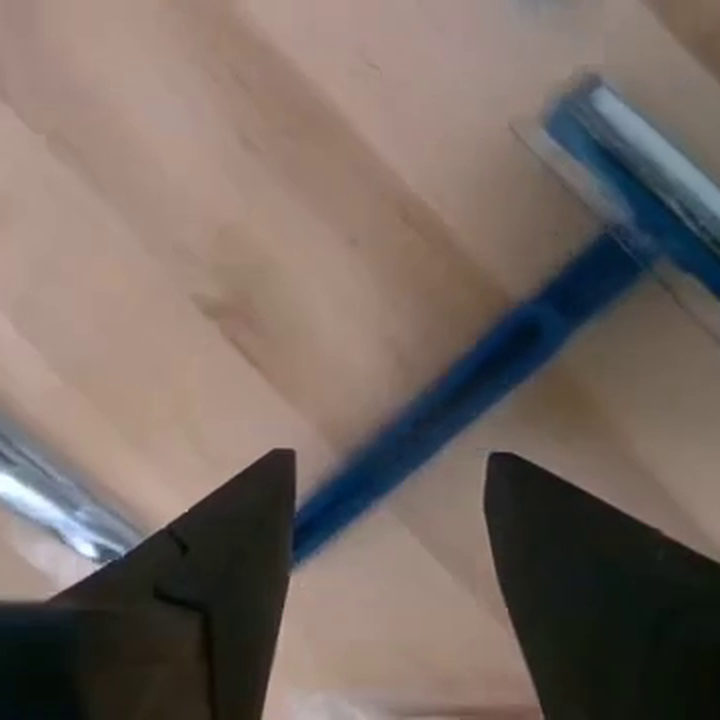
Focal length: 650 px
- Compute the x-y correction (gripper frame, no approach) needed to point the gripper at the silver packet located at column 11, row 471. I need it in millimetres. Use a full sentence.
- The sideways and vertical offset from the gripper's axis to the silver packet located at column 11, row 471 is 99 mm to the left and 32 mm down.
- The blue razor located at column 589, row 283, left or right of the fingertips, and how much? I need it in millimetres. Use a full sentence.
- The off-center distance of the blue razor located at column 589, row 283 from the gripper centerline is 28 mm to the right.
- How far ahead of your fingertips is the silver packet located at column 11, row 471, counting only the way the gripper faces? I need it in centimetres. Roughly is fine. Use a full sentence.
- Counting only the direction the gripper points, the silver packet located at column 11, row 471 is ahead of the jaw tips by 6 cm.
